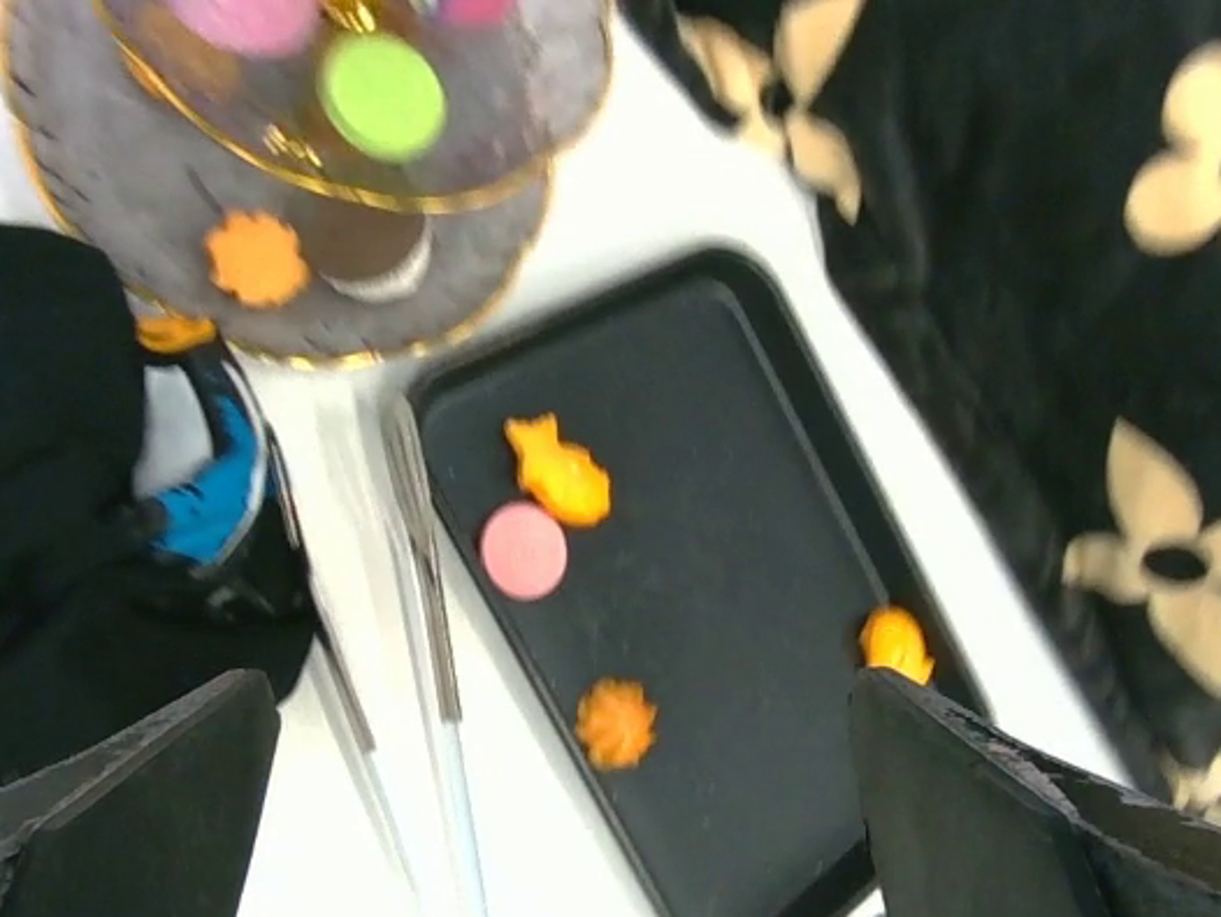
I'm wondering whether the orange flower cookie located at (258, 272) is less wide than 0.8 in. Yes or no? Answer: no
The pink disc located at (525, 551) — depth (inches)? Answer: The camera is 19.1 in from the pink disc located at (525, 551).
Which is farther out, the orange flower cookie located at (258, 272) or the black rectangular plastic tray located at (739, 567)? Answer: Probably the black rectangular plastic tray.
